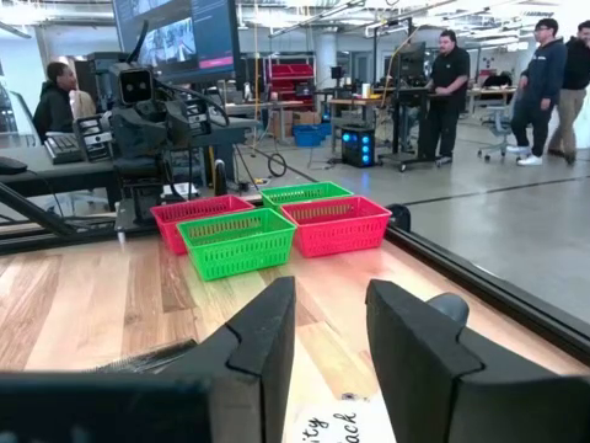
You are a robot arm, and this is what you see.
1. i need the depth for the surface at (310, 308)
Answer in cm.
46.9
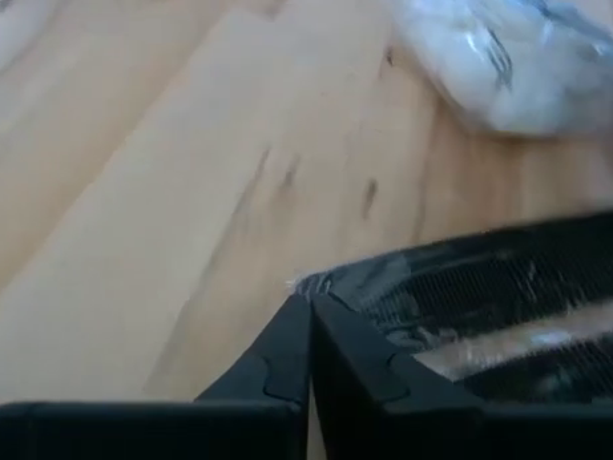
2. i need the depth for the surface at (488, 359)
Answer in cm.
11.2
